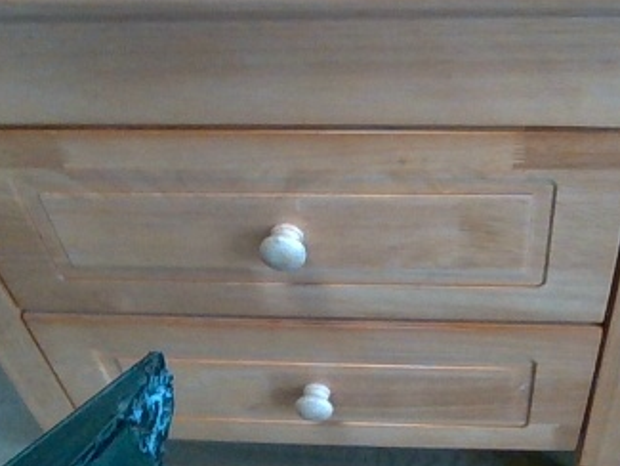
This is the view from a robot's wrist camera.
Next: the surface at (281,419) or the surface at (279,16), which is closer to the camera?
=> The surface at (279,16)
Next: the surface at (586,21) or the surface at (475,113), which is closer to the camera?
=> The surface at (586,21)
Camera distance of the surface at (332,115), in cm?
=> About 36.3 cm
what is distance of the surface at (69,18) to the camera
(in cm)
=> About 34.4 cm
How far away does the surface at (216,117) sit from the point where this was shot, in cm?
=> About 37.5 cm
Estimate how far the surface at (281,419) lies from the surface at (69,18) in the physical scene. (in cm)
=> About 32.6 cm
